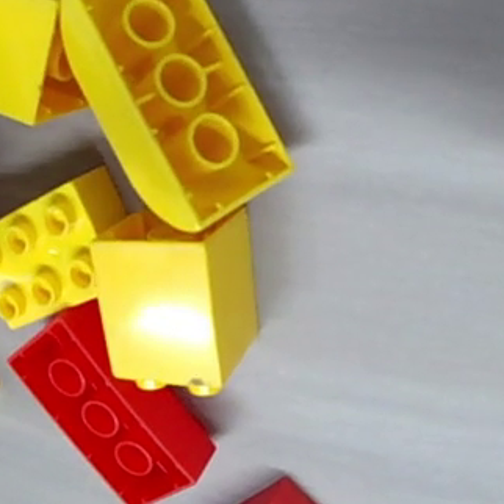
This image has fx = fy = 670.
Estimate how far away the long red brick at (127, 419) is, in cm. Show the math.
Real size ~ 6.3 cm
Edge pixels: (46, 326), (186, 487)
Size in the image = sqrt((186 - 46)**2 + (487 - 326)**2) = 213 px
Depth = focal length * real size / size in the image = 670 * 6.3 / 213 = 19.8 cm
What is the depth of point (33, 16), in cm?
13.9
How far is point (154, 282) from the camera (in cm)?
15.6
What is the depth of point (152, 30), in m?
0.15
